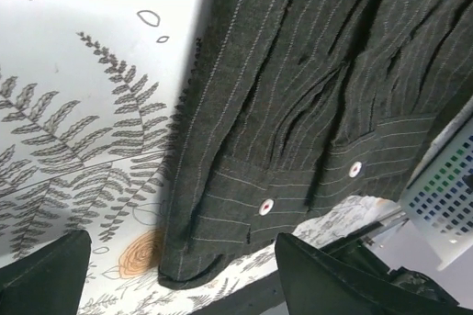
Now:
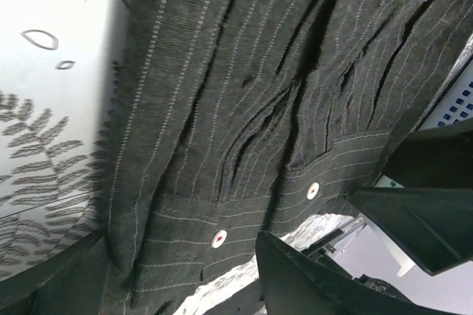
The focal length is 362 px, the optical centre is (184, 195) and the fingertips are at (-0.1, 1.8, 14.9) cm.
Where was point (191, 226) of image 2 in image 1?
[243, 188]
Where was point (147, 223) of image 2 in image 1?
[208, 179]
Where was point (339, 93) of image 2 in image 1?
[385, 76]
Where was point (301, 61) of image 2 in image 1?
[352, 43]
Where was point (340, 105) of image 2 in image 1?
[385, 87]
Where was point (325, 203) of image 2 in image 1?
[366, 184]
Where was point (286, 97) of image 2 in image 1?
[335, 76]
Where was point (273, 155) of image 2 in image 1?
[320, 131]
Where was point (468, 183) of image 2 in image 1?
out of view
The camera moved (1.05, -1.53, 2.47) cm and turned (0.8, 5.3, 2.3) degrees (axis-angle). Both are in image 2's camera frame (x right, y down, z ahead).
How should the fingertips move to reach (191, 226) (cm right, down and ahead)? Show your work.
Match in image 1: (243, 188)
Lens distortion: small
Corrected for the turn = (243, 188) rotated by (-0.8, -5.3, -2.3) degrees = (209, 191)
Disparity in y = 191 - 226 = -35 px
Pixels from centre = 191 - 195 = -4 px
Depth = (focal length × move down - pixels from centre × move ahead) / disparity = (362 × (-1.53) - (-4) × 2.47) / (-35) = (-553.86 - (-9.88)) / (-35) = -543.98 / (-35) = 15.5 cm
Right of the camera = (x - centre x) × depth / focal length = (191 - 184) × 15.5 / 362 = 0.3 cm
Down from the camera = (y - centre y) × depth / focal length = (226 - 195) × 15.5 / 362 = 1.3 cm
Offset = (right, down, depth) - fingertips = (0.3, 1.3, 15.5) - (-0.1, 1.8, 14.9) = (0.4, -0.5, 0.6) cm
Is that point where the fingertips would close? maybe
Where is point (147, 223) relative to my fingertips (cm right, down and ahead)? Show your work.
Match in image 1: (208, 179)
Lens distortion: small
Corrected for the turn = (208, 179) rotated by (-0.8, -5.3, -2.3) degrees = (174, 184)
Disparity in y = 184 - 223 = -39 px
Pixels from centre = 184 - 195 = -11 px
Depth = (focal length × move down - pixels from centre × move ahead) / disparity = (362 × (-1.53) - (-11) × 2.47) / (-39) = (-553.86 - (-27.17)) / (-39) = -526.69 / (-39) = 13.5 cm
Right of the camera = (x - centre x) × depth / focal length = (147 - 184) × 13.5 / 362 = -1.4 cm
Down from the camera = (y - centre y) × depth / focal length = (223 - 195) × 13.5 / 362 = 1.0 cm
Offset = (right, down, depth) - fingertips = (-1.4, 1.0, 13.5) - (-0.1, 1.8, 14.9) = (-1.3, -0.8, -1.4) cm
Is that point where the fingertips would close? maybe
